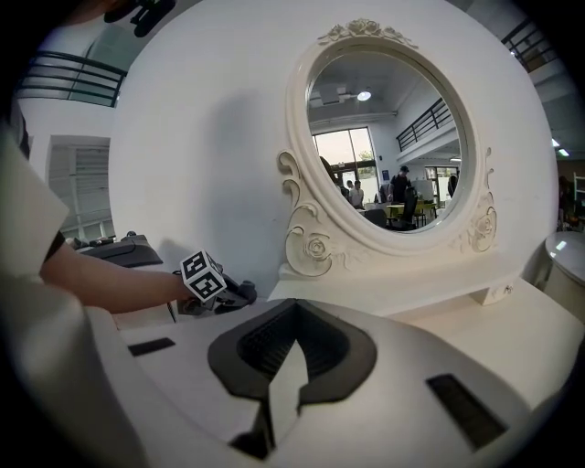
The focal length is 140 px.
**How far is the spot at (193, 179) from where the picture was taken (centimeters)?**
39.5

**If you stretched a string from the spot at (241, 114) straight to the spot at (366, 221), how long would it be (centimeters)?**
44.2

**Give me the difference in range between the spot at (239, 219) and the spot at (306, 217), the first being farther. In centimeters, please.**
7.5

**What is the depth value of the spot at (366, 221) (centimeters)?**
28.2

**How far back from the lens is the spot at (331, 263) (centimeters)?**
32.8

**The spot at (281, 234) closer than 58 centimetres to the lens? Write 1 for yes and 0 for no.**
1

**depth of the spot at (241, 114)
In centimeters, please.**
31.0

